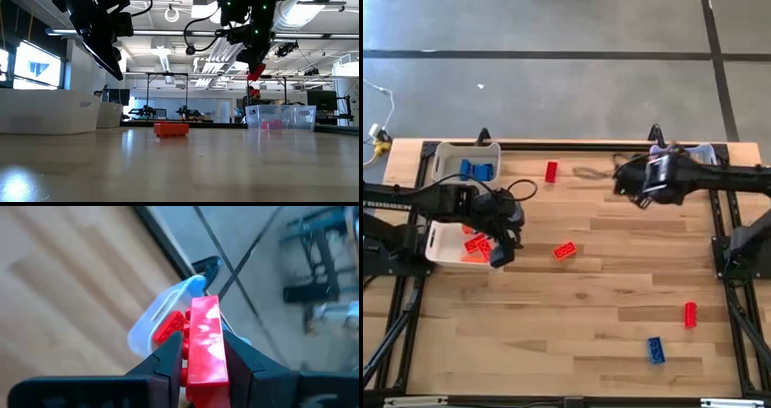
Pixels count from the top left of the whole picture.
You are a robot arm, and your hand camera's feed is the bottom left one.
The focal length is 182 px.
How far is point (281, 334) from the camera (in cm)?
267.9
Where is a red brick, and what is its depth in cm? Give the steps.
Location: (204, 345)
Endpoints: (188, 352), (224, 351)
Span in the image = √((224 - 188)² + (352 - 351)²) = 36 px
Actual span ≈ 1.7 cm
Distance from the camera = focal length × actual span / span in the image = 182 × 1.7 / 36 = 8.6 cm
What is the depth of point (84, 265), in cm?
24.4
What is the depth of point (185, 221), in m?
1.57
